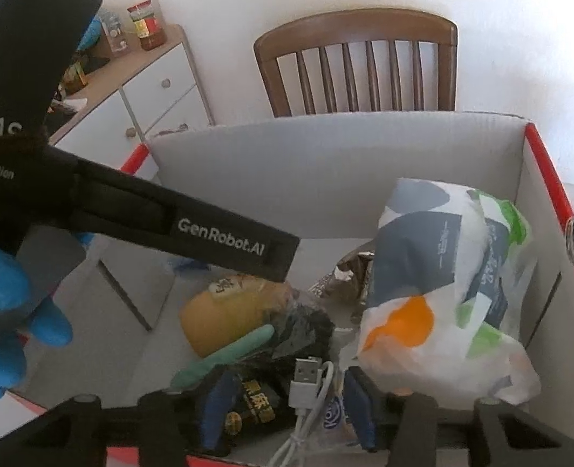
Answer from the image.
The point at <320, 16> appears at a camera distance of 79cm.
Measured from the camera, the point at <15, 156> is 9cm away.
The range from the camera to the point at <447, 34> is 74cm.
